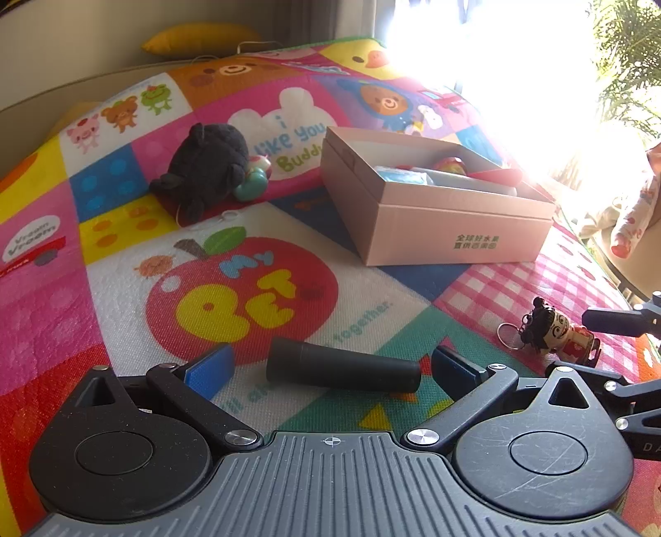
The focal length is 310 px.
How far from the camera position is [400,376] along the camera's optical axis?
13.8 cm

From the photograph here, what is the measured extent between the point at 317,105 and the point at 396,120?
13.1 centimetres

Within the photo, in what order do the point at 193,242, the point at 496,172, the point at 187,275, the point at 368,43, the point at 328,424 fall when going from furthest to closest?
the point at 368,43 → the point at 496,172 → the point at 193,242 → the point at 187,275 → the point at 328,424

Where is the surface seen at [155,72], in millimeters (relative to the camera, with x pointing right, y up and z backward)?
(-572, 652, -725)

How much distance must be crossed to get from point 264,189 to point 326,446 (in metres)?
0.28

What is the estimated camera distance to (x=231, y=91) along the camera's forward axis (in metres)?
0.37

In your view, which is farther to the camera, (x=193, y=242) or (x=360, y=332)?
(x=193, y=242)

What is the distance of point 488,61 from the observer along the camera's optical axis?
1.84 metres

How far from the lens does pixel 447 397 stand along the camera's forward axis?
0.15 meters

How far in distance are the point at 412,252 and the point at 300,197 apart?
152 millimetres

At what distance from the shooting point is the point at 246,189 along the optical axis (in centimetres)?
29.4

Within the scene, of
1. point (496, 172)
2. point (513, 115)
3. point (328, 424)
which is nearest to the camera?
point (328, 424)

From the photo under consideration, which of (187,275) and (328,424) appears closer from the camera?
(328,424)

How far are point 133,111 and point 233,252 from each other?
30.1 centimetres

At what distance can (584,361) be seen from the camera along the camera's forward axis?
0.15 meters

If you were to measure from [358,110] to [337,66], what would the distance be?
261mm

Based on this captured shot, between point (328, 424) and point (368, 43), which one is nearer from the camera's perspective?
point (328, 424)

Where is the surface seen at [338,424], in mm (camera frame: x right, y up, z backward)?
(3, -71, -132)

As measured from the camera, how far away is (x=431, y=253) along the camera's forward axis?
0.784ft

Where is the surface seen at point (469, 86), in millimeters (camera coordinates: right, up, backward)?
(1193, 1626, -2138)

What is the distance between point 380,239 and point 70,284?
246mm

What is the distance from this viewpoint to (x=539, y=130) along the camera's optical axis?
1.51 meters

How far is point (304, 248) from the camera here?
0.25 metres
